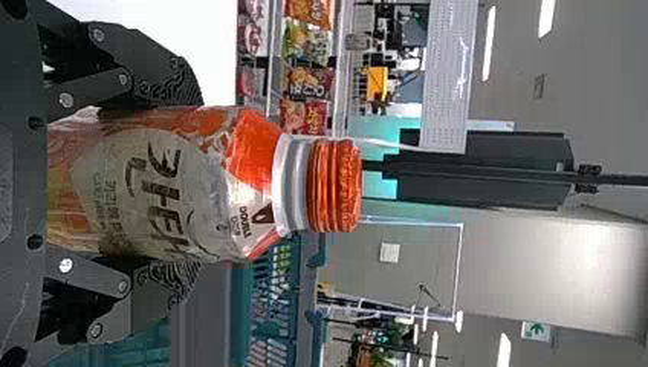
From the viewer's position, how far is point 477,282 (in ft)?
7.12

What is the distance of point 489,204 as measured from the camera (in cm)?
151.9

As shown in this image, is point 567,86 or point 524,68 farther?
point 524,68

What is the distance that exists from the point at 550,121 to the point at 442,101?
2567 mm

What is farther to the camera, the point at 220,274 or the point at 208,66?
the point at 208,66

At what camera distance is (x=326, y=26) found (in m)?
1.52

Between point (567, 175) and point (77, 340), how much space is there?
1.60m

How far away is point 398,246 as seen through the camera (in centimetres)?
225.5

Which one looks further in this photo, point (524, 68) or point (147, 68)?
point (524, 68)

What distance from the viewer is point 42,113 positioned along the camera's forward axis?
0.09 meters

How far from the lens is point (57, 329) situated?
10.5 centimetres

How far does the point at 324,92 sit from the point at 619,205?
2.26m

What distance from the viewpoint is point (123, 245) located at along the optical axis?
0.14 metres

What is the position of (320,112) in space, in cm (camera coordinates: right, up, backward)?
(-1.8, 31.9, -151.5)

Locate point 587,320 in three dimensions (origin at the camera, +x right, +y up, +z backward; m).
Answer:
(1.634, -0.858, -2.032)

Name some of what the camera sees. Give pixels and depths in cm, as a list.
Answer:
- orange-capped bottle (176, 184): 12.2 cm

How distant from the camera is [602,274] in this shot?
1995 millimetres

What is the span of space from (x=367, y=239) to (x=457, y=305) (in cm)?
74.1
